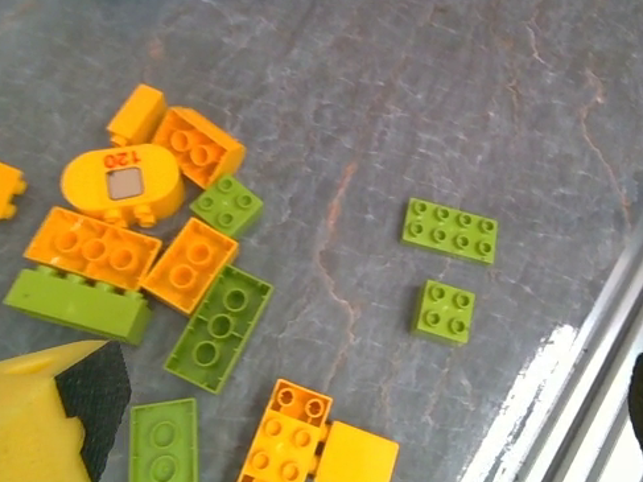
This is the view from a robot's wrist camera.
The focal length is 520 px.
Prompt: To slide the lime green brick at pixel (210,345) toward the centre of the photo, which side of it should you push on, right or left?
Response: Left.

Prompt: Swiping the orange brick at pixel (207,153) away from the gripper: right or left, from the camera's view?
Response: Left.

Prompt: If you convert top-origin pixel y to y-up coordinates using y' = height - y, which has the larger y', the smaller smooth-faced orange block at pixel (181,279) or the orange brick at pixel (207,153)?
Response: The orange brick.

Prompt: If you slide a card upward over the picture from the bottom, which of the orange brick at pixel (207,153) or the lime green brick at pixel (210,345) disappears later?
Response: The orange brick.

